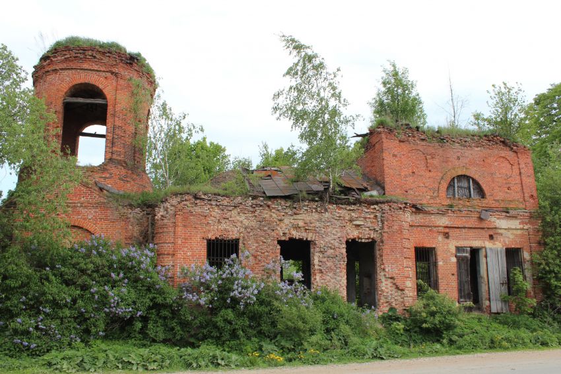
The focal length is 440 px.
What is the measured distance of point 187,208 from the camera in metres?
11.7

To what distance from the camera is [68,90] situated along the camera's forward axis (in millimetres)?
14000

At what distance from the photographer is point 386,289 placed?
13.0m

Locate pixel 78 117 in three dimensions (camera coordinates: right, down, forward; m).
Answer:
(-7.48, -2.57, 16.31)

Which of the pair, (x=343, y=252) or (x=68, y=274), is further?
(x=343, y=252)

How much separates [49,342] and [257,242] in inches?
215

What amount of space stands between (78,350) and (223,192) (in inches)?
203

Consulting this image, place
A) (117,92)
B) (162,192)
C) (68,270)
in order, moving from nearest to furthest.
1. (68,270)
2. (162,192)
3. (117,92)

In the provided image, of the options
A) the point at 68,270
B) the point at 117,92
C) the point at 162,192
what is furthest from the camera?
the point at 117,92

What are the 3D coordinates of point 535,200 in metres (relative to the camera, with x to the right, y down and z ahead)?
(9.36, 0.51, 16.12)

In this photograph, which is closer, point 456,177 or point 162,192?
point 162,192

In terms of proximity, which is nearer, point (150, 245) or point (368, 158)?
point (150, 245)

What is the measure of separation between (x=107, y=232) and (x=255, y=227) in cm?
404

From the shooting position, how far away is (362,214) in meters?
13.4

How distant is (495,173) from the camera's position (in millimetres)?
16078

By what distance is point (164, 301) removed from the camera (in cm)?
1026

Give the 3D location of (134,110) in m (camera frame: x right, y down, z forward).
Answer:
(-4.75, -2.50, 14.36)

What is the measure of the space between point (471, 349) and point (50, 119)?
12.3 meters

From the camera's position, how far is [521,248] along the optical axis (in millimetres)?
15406

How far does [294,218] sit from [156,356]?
5367mm

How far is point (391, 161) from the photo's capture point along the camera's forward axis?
15039 mm

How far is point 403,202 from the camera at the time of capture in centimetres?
1384

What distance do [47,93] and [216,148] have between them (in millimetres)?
16009
